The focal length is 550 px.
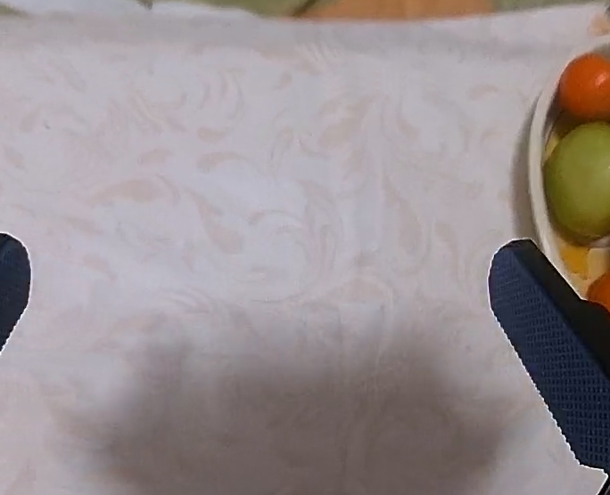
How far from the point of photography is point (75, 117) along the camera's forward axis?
261 millimetres

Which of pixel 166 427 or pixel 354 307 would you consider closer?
pixel 166 427

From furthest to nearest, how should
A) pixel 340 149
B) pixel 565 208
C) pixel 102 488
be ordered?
pixel 340 149, pixel 565 208, pixel 102 488

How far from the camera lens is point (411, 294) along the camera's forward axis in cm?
25.9

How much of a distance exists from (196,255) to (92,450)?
0.345 ft

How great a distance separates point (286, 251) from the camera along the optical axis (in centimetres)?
25.8

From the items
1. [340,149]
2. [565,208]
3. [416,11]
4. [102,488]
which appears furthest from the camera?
[416,11]

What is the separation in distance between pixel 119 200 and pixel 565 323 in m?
0.216

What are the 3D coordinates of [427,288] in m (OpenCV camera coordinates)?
(0.058, 0.022, 0.261)

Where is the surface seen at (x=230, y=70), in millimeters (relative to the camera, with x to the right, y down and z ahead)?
(-39, -93, 277)

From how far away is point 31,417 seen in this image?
0.737 feet

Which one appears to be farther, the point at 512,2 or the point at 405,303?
the point at 512,2

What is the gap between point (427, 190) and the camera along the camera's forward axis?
0.272m

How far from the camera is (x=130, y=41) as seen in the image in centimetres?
27.7

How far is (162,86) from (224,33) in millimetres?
50

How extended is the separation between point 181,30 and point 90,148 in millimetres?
88

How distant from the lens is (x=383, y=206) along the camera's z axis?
268mm

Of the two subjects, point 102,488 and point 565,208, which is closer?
point 102,488

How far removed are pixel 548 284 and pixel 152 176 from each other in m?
0.205

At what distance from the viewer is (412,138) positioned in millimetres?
279

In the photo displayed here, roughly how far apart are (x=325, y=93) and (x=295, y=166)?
45 mm

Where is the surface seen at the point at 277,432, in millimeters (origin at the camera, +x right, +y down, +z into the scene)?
(-11, 84, 238)

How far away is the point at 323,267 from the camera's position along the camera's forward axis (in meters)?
0.258
